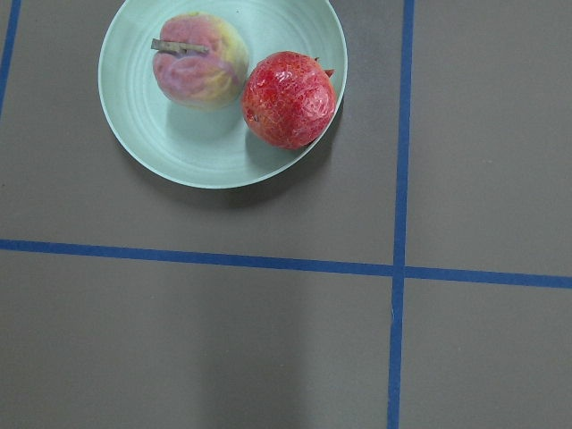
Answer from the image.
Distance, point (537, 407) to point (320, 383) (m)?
0.187 meters.
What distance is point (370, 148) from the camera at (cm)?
38.9 centimeters.
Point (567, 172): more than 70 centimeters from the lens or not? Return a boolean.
False
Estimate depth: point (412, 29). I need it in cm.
40.1 centimeters.
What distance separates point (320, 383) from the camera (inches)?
14.4 inches.
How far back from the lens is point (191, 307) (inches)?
15.0 inches.
